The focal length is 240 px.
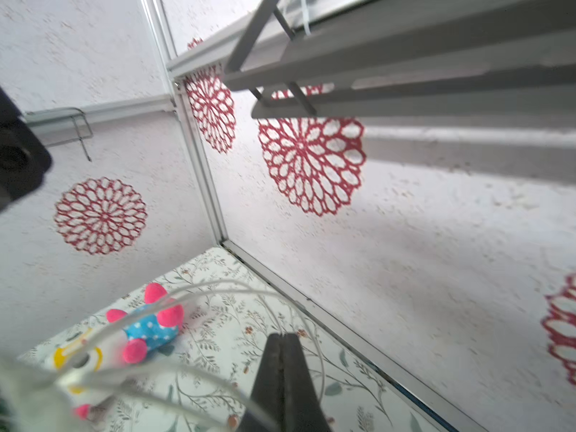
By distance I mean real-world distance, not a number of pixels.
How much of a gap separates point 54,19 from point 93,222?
367mm

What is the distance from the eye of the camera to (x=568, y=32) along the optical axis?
2.72 inches

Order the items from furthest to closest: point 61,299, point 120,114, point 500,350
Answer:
point 61,299
point 120,114
point 500,350

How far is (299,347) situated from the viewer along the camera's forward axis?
87mm

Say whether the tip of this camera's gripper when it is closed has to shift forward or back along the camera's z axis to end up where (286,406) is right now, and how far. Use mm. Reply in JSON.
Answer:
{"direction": "back", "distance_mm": 33}

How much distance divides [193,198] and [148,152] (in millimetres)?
155

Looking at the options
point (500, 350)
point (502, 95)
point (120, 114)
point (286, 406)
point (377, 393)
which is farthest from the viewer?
point (120, 114)

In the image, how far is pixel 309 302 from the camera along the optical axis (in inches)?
18.65

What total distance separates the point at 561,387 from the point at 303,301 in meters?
0.332

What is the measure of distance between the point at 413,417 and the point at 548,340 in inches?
6.41

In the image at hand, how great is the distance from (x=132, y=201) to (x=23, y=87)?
26.0 centimetres

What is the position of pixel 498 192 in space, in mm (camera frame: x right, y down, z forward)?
(174, -18, 203)

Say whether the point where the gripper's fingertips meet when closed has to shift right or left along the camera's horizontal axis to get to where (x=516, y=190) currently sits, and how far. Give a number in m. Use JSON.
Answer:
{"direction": "right", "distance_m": 0.182}

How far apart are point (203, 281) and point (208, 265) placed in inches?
2.19

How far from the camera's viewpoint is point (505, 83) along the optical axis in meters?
0.099

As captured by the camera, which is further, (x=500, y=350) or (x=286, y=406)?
(x=500, y=350)

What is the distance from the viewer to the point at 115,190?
0.551 metres

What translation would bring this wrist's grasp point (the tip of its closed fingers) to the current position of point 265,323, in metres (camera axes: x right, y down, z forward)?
(-0.039, 0.130, 0.341)

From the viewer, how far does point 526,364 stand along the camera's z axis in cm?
23.9

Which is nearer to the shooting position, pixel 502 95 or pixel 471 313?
pixel 502 95

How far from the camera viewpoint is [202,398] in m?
0.346

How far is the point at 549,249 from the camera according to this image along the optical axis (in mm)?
194

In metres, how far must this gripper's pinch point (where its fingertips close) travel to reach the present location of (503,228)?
0.221

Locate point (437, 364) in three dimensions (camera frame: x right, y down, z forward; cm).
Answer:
(19.2, 17.7, 31.8)

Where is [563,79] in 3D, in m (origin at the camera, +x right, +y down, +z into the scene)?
(0.098, -0.045, 0.087)

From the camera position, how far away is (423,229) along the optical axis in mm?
263

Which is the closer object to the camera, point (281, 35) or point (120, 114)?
point (281, 35)
